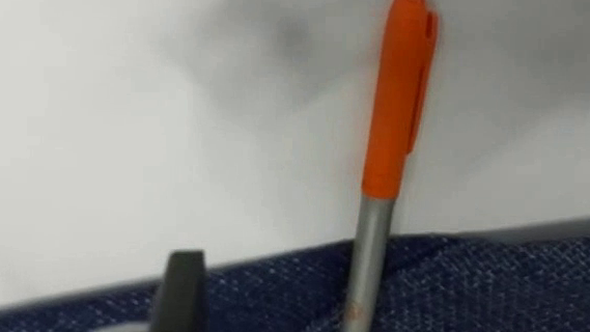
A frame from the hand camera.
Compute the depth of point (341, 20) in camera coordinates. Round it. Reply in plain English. Roughly 22 cm from the viewpoint.
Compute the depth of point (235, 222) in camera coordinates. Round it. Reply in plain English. Roughly 25 cm from the viewpoint.
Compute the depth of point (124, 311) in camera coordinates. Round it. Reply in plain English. Roughly 26 cm from the viewpoint.
